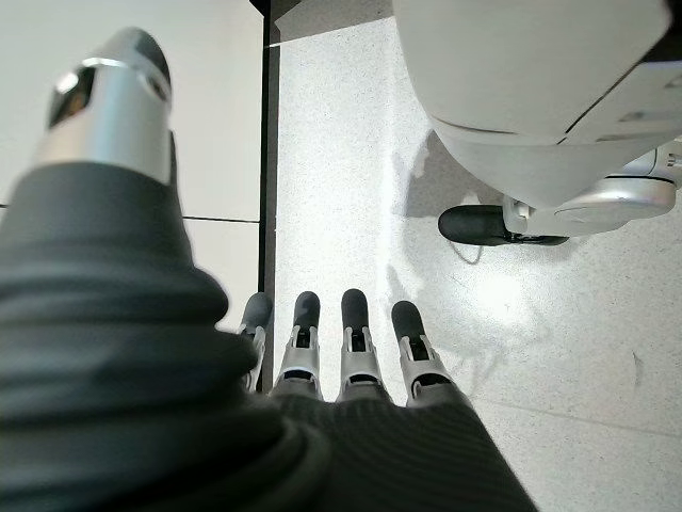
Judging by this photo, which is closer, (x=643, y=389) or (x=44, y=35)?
(x=44, y=35)

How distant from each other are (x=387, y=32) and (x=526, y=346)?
2.113ft

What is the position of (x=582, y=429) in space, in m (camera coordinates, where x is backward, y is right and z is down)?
(-0.564, 0.434, 0.315)

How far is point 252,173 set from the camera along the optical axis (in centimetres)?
64.8

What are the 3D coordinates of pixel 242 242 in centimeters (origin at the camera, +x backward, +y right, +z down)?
(-62.7, -14.4, 0.9)

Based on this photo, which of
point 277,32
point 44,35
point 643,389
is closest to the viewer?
point 44,35

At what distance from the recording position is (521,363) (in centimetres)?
59.5

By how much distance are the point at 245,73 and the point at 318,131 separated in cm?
18.5

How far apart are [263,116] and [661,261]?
0.71 metres

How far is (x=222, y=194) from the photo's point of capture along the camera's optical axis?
0.57 meters

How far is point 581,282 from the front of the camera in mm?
568

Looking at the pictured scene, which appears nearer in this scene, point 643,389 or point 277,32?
point 643,389

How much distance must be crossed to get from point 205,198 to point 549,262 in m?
0.59

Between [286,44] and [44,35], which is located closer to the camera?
[44,35]

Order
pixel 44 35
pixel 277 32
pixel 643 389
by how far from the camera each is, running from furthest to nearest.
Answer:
pixel 277 32, pixel 643 389, pixel 44 35

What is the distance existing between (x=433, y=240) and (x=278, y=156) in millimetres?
378

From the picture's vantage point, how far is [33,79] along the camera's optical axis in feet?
1.09

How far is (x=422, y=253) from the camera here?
0.65 metres

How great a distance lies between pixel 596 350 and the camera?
0.56 meters

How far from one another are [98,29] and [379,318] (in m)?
0.62

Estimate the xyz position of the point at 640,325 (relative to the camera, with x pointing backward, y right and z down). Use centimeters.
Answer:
(-54.0, 50.9, 13.8)

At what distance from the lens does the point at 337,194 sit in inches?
28.04

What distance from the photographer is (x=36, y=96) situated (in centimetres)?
33.6
